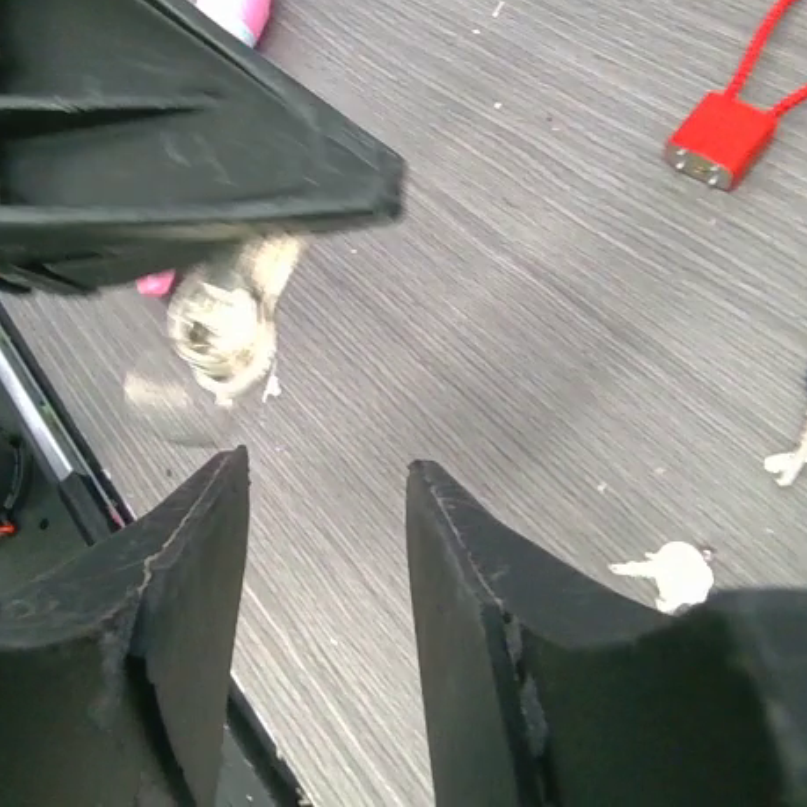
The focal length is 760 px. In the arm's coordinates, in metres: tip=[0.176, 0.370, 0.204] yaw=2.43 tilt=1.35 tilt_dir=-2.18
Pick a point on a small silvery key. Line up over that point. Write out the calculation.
Small silvery key: at (224, 324)
Spot straight below the gripper: (517, 615)
Offset right in the image ≈ -0.009 m
Offset up in the image ≈ 0.023 m
Image right, in the arm's axes = (cos(yaw), sin(yaw)) = (cos(2.43), sin(2.43)) = (-0.757, 0.653)
Image up, in the arm's axes = (-sin(yaw), cos(yaw)) = (-0.653, -0.757)
Move = offset right * image right + offset up * image up = -0.009 * (-0.757, 0.653) + 0.023 * (-0.653, -0.757) = (-0.008, -0.023) m
Target = tip + move = (0.176, 0.370) + (-0.008, -0.023) = (0.168, 0.347) m
Length of the move = sqrt((-0.008)^2 + (-0.023)^2) = 0.024 m
Lined up before the move (within 0.02 m)? 0.024 >= 0.02, so no
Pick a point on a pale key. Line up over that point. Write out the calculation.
Pale key: at (676, 572)
Spot straight below the gripper: (517, 615)
Offset right in the image ≈ 0.061 m
Offset up in the image ≈ 0.012 m
Image right, in the arm's axes = (cos(yaw), sin(yaw)) = (cos(2.43), sin(2.43)) = (-0.757, 0.653)
Image up, in the arm's axes = (-sin(yaw), cos(yaw)) = (-0.653, -0.757)
Move = offset right * image right + offset up * image up = 0.061 * (-0.757, 0.653) + 0.012 * (-0.653, -0.757) = (-0.054, 0.031) m
Target = tip + move = (0.176, 0.370) + (-0.054, 0.031) = (0.122, 0.401) m
Length of the move = sqrt((-0.054)^2 + 0.031^2) = 0.062 m
Lined up before the move (within 0.02 m)? 0.062 >= 0.02, so no
